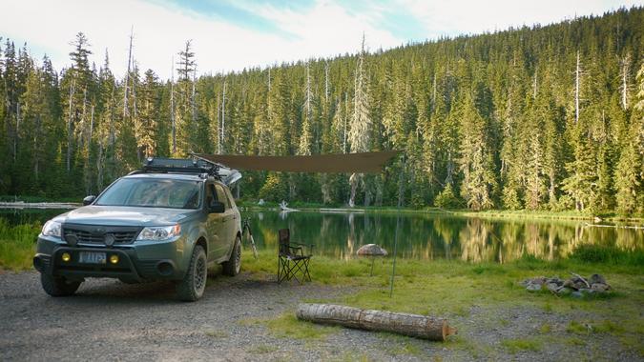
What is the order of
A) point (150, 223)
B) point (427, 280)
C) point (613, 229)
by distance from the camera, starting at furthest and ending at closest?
point (613, 229)
point (427, 280)
point (150, 223)

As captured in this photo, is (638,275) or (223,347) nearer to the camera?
(223,347)

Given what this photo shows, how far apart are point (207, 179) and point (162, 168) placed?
0.98 meters

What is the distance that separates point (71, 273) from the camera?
6.51m

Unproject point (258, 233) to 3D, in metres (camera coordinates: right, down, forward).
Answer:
(-3.03, 2.51, 24.16)

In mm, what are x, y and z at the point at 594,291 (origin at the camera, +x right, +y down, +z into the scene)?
(4656, 1897, 8703)

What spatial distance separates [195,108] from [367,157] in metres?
48.0

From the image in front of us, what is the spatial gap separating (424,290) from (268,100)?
70428mm

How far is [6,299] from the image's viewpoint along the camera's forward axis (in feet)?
23.0

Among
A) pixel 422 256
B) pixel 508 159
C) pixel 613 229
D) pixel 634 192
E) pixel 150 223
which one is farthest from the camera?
pixel 508 159

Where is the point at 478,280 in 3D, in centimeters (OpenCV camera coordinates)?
(329, 210, 1073)

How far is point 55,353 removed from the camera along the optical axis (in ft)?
15.0

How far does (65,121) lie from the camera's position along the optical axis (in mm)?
65188

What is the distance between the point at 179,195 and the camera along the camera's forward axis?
26.1ft

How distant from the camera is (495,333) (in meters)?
6.02

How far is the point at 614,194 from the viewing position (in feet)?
162

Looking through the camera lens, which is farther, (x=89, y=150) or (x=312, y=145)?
(x=312, y=145)

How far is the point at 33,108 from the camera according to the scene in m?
55.7

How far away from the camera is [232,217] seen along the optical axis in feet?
31.5

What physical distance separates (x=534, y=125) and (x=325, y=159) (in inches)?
2173

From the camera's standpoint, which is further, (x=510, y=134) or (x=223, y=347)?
(x=510, y=134)

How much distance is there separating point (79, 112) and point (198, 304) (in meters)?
67.7

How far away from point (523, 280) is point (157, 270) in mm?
7113
